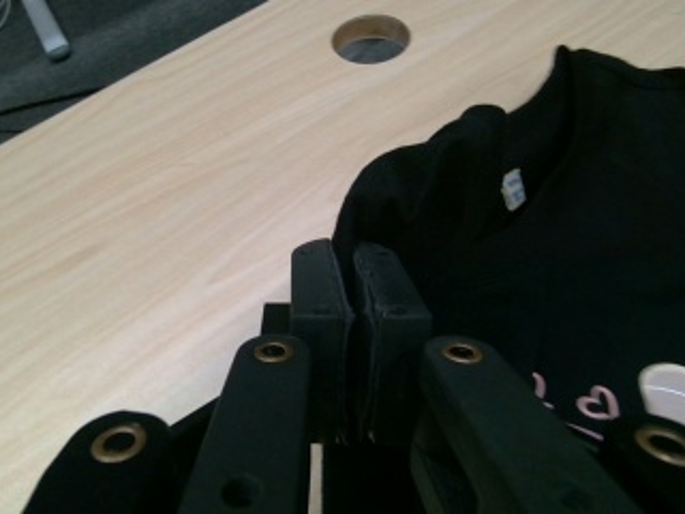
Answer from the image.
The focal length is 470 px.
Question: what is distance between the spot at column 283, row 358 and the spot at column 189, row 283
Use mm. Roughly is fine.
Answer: 159 millimetres.

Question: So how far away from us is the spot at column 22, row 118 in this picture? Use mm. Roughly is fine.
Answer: 1236 millimetres.

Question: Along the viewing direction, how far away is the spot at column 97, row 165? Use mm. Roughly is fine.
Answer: 261 millimetres.

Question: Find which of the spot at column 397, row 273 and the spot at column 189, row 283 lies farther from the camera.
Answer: The spot at column 189, row 283.

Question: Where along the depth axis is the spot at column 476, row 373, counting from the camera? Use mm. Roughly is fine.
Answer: 71 millimetres.

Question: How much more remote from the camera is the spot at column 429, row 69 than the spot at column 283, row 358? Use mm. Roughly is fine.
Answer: 210 millimetres.

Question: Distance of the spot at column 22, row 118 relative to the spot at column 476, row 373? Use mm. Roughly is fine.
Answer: 1545 millimetres.

